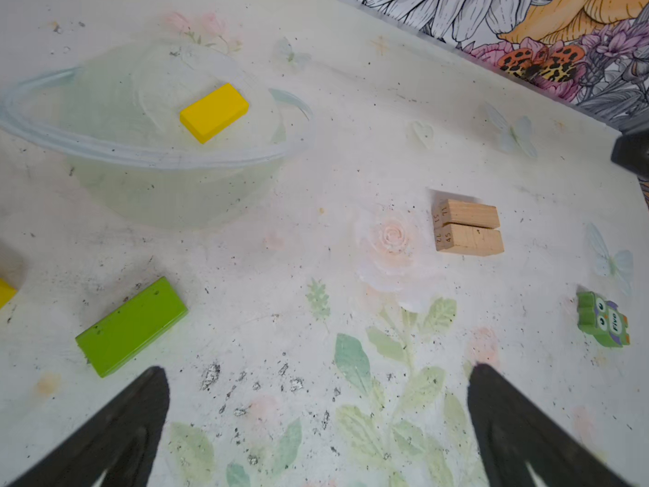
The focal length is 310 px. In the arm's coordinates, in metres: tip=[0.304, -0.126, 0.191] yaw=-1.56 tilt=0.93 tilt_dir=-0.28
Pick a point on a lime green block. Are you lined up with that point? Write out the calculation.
Lime green block: at (118, 336)
Spot straight below the gripper: (236, 367)
Gap right in the image ≈ -0.081 m
Gap up in the image ≈ 0.019 m
Image right, in the arm's axes = (cos(yaw), sin(yaw)) = (cos(-1.56), sin(-1.56)) = (0.011, -1.000)
Image up, in the arm's axes = (-sin(yaw), cos(yaw)) = (1.000, 0.011)
Move = gap right × image right + gap up × image up = -0.081 × (0.011, -1.000) + 0.019 × (1.000, 0.011) = (0.018, 0.081) m
Target = tip + move = (0.304, -0.126) + (0.018, 0.081) = (0.322, -0.045) m
Distance to move = √(0.018² + 0.081²) = 0.083 m
Lined up (within 0.02 m)? 0.083 ≥ 0.02, so no
